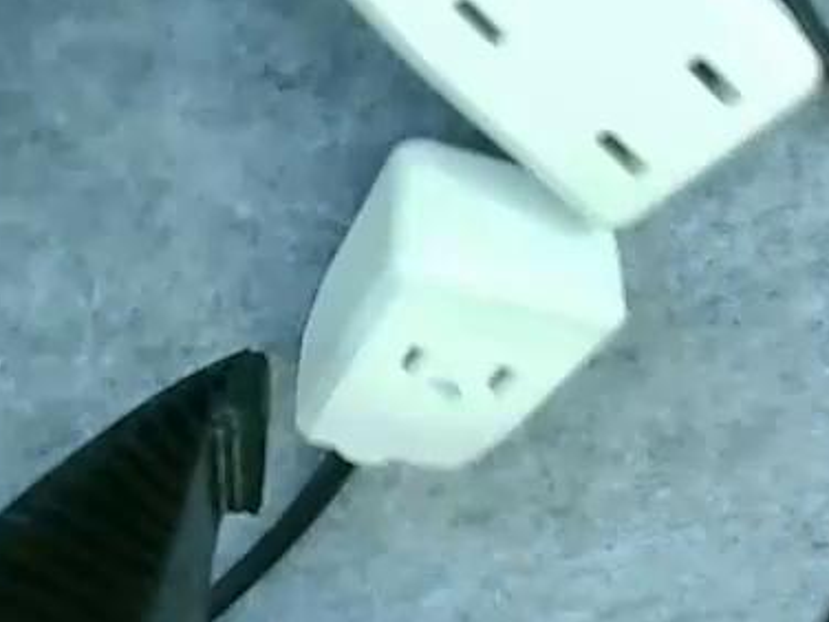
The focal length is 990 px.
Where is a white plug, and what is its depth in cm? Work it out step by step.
Pixel: (466, 294)
Opposite edges: (333, 260), (561, 382)
Size in pixels = √((561 - 333)² + (382 - 260)²) = 259 px
Actual size ≈ 3.6 cm
Depth = focal length · actual size / size in pixels = 990 · 3.6 / 259 = 13.8 cm
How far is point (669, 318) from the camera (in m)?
0.166
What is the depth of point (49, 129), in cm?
13.9
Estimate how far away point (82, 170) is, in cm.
14.3
